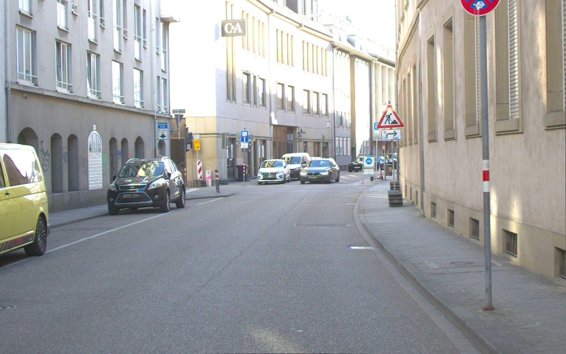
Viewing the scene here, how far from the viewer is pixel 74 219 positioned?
27.5 metres

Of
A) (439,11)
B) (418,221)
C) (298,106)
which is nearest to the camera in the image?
(439,11)

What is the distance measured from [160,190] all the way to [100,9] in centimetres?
792

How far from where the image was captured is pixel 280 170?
60.8m

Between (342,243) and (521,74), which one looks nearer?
(521,74)

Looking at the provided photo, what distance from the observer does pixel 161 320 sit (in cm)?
972

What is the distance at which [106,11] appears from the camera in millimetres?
35216

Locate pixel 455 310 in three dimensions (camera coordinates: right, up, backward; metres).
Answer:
(1.71, -1.34, -9.92)

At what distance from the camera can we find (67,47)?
104 feet

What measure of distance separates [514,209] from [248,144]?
144ft

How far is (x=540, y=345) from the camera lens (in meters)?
7.94

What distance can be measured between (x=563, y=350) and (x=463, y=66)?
12624 millimetres

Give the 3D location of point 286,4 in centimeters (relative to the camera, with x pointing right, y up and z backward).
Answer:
(37, 1285, -7749)

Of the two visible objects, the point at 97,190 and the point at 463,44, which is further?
the point at 97,190

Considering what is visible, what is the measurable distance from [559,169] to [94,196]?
23563 mm

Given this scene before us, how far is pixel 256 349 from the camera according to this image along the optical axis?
8277mm

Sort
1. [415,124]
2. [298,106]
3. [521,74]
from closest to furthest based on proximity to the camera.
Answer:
[521,74] < [415,124] < [298,106]

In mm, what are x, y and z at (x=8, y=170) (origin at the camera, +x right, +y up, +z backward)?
(-4107, 51, -15238)

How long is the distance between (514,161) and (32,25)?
57.5ft

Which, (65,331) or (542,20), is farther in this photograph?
(542,20)

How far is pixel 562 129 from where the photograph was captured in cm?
1109

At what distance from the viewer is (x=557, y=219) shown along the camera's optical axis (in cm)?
1156

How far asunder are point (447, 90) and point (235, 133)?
39.2 metres
